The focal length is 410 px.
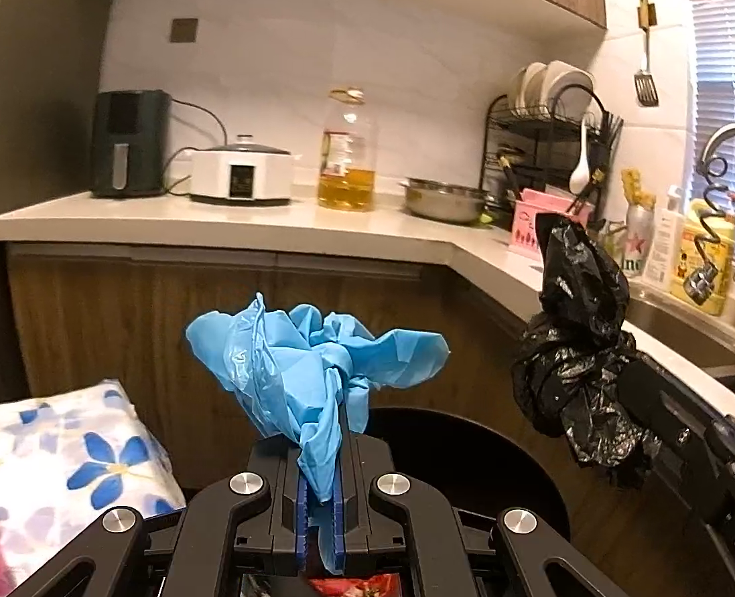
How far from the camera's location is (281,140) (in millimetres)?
1201

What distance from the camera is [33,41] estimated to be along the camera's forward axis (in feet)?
1.847

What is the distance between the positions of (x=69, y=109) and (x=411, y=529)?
1281mm

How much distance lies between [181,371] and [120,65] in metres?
1.024

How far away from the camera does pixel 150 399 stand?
805 millimetres

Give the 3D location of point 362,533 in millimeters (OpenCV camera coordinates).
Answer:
(0, 43, 67)

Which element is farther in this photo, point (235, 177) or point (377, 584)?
point (235, 177)

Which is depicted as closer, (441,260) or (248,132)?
(441,260)

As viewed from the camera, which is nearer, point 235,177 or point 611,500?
point 611,500

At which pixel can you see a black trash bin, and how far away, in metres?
(492, 469), 0.340 metres

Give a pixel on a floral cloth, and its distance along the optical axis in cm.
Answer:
(70, 449), 31.3 cm

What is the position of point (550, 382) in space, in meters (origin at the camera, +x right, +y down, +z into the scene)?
(0.076, 0.034, 0.154)

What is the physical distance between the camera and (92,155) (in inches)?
33.99

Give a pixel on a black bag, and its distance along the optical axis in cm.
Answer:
(579, 349), 15.3 cm

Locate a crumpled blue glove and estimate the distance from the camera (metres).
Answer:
(311, 369), 0.106 metres

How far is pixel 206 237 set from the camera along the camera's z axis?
0.711 m

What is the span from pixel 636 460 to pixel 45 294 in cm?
96.5

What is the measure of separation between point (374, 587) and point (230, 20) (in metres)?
1.462

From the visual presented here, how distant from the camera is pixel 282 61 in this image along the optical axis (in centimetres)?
112.2

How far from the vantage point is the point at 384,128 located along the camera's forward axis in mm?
1264

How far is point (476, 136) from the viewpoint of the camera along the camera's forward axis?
133.6cm
